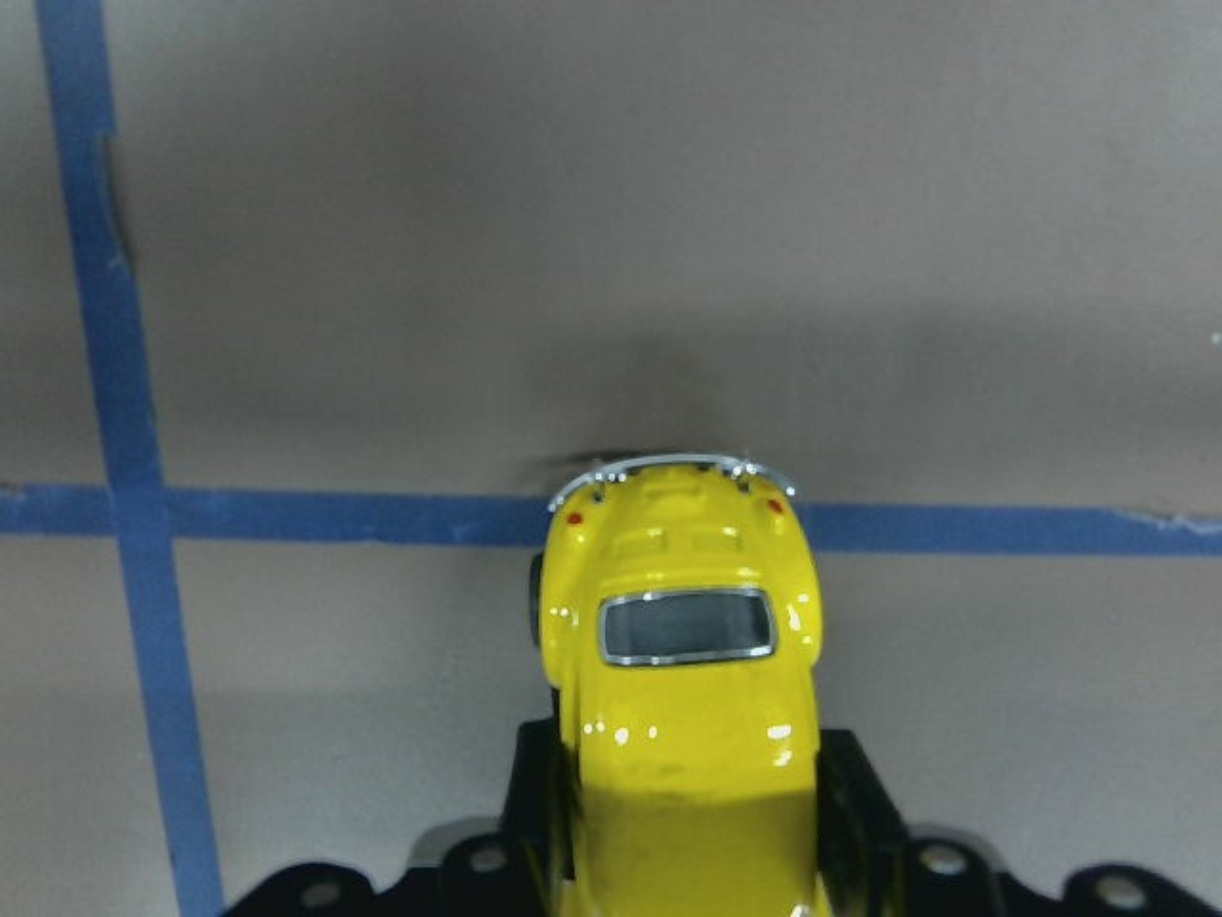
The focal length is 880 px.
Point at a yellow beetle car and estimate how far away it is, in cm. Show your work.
Pixel: (676, 610)
Endpoints: (553, 686), (812, 684)
Size in the image = √((812 - 553)² + (686 - 684)²) = 259 px
Real size ≈ 3.9 cm
Depth = focal length × real size / size in the image = 880 × 3.9 / 259 = 13.3 cm
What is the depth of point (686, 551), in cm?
13.6
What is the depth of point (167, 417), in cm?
16.1
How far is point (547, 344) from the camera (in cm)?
15.8
